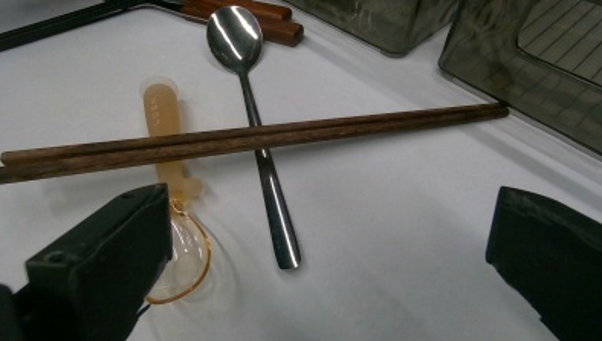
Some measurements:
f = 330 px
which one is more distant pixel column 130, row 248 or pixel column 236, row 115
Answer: pixel column 236, row 115
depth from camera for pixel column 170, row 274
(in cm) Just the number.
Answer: 13.3
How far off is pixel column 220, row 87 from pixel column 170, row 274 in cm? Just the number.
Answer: 11.6
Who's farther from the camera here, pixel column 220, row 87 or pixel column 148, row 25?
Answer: pixel column 148, row 25
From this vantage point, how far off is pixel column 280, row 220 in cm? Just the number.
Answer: 14.6
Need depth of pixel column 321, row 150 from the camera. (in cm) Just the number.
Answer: 17.0
